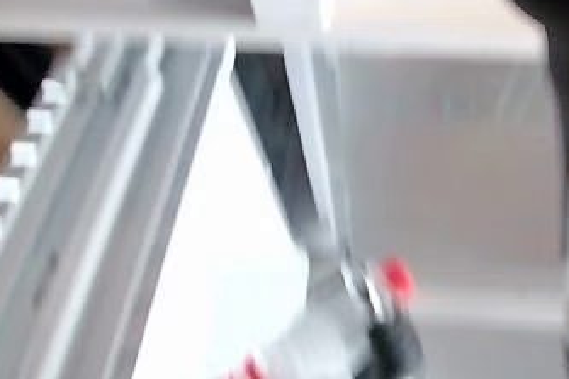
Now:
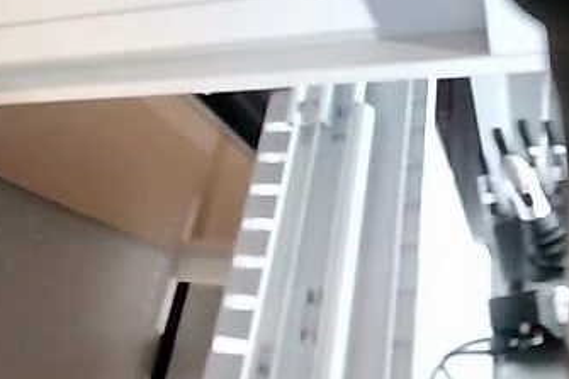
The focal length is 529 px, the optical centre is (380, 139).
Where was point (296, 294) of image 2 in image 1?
[34, 257]
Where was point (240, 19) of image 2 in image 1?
out of view
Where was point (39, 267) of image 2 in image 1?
out of view
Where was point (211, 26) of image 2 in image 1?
out of view
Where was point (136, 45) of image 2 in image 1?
out of view
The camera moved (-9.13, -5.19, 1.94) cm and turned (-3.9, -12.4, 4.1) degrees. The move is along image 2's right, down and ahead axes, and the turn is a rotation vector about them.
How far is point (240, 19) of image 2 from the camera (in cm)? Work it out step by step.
In image 1: out of view, so can't triangulate
Estimated depth ≈ 39.4 cm
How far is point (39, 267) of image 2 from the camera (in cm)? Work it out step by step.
In image 1: out of view, so can't triangulate
Estimated depth ≈ 93.4 cm
